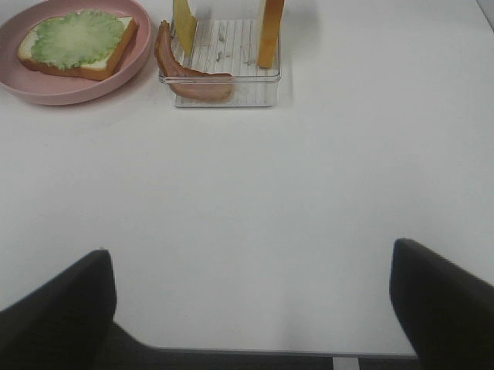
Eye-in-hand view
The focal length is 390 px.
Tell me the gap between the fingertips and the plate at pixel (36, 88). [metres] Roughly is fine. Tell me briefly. Straight-line range from the fingertips to the plate at pixel (36, 88): 0.44 m.
